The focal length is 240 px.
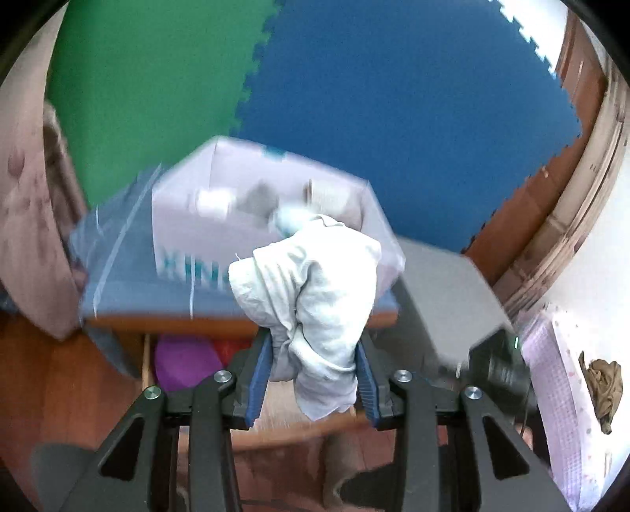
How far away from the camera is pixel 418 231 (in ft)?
2.663

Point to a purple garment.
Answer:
(183, 362)

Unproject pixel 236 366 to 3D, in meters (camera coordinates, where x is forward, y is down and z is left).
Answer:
(0.093, 0.042, 0.032)

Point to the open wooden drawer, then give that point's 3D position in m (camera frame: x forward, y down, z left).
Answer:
[147, 364], at (0.304, 0.159, 0.273)

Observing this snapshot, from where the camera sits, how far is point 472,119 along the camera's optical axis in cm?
48.9

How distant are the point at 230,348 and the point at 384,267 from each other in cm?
30.8

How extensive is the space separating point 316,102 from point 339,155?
157 millimetres

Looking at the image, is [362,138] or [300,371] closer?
[300,371]

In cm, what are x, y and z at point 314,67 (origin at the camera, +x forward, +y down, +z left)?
(39.6, -43.7, 0.0)

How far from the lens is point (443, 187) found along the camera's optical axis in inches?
26.66

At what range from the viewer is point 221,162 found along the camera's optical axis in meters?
0.382

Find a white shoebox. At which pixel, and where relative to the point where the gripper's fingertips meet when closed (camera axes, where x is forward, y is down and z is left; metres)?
(252,225), offset (0.099, -0.076, 0.060)

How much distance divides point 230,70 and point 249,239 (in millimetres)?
443

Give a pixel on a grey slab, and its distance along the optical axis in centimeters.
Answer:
[445, 299], 53.2 centimeters

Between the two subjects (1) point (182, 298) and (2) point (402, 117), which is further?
(2) point (402, 117)

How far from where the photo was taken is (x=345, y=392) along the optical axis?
0.115 metres

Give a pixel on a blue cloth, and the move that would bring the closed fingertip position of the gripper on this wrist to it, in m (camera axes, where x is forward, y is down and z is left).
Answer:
(118, 276), offset (0.107, -0.024, 0.251)

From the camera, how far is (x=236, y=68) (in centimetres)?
37.8

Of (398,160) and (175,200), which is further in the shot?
(398,160)

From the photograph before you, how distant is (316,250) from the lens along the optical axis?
10.9 cm

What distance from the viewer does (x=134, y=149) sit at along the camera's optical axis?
0.441 m

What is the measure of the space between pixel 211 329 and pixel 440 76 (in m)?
0.716
